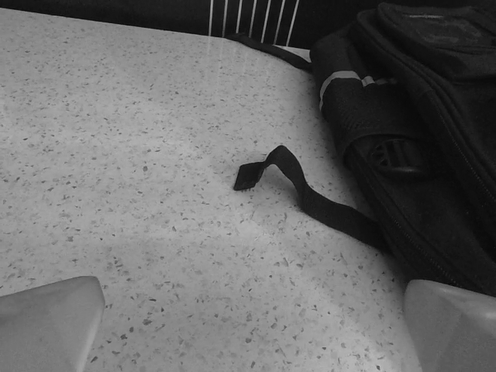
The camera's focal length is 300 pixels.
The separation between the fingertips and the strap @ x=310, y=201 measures 13.8 cm.
